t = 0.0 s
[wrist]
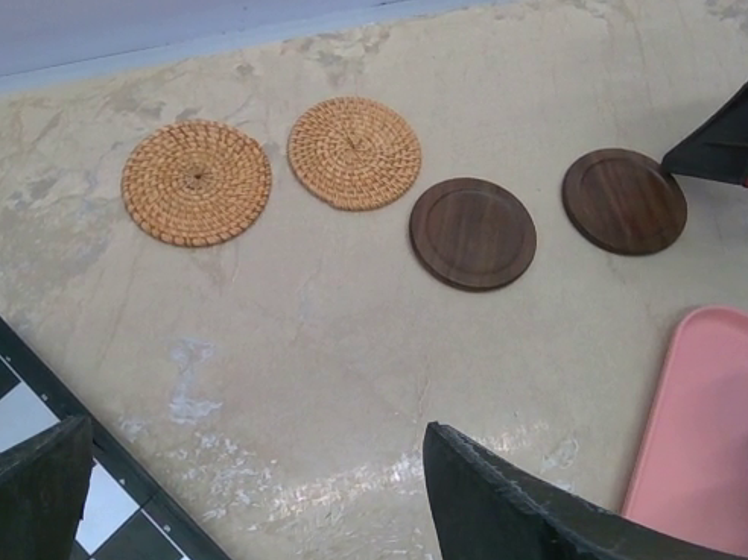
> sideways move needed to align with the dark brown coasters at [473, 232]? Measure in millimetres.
right: 139mm
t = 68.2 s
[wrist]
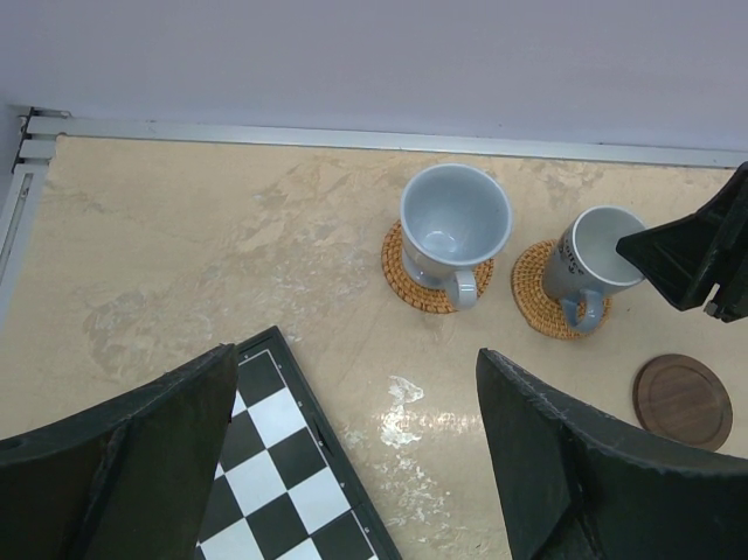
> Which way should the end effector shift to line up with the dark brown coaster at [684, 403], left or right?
right
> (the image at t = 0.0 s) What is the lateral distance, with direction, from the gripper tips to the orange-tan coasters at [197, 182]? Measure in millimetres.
left: 57mm
